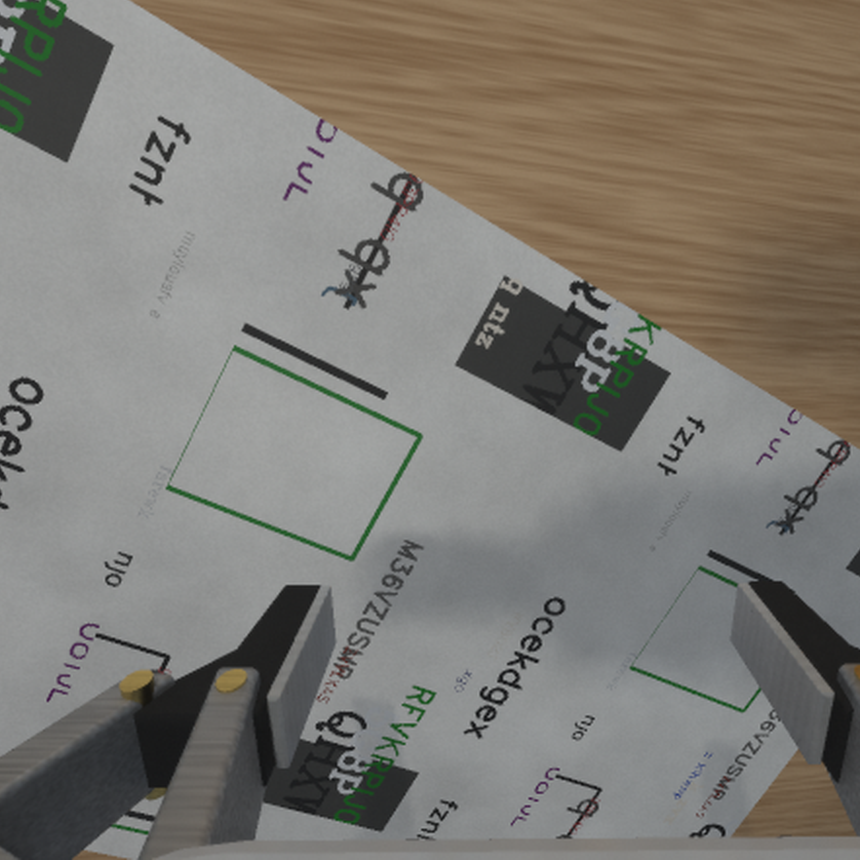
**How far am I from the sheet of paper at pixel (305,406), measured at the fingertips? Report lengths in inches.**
2.8 in

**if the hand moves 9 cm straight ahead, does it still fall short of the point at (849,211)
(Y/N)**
N

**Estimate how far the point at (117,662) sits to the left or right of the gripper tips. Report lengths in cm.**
Left 10.7 cm

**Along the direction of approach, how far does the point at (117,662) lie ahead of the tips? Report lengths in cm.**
1.8 cm

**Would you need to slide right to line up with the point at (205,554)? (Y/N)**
N

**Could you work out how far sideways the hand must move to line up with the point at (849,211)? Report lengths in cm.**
Right 8.5 cm

